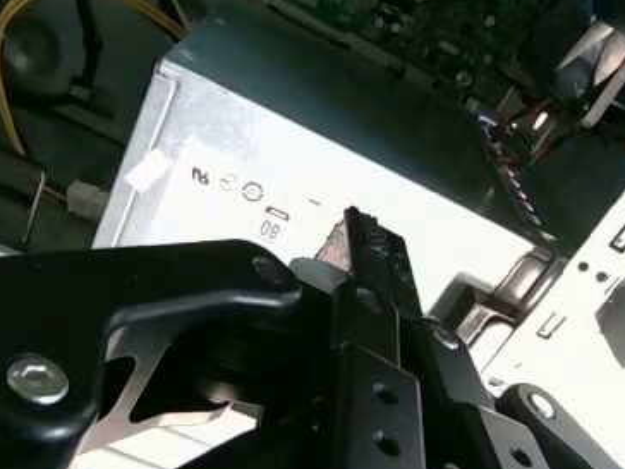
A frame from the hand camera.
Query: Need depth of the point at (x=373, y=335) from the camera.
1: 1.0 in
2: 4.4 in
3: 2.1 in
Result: 2
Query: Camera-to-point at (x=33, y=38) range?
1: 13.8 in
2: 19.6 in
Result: 1
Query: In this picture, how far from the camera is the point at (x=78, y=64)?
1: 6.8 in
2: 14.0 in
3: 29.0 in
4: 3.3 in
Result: 2
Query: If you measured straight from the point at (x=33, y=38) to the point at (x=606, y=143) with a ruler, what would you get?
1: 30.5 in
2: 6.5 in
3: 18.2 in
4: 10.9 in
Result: 4
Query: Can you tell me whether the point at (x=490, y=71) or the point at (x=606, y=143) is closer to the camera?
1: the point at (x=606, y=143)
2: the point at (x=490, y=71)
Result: 1
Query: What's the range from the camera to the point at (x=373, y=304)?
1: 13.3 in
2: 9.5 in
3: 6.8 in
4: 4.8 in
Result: 4
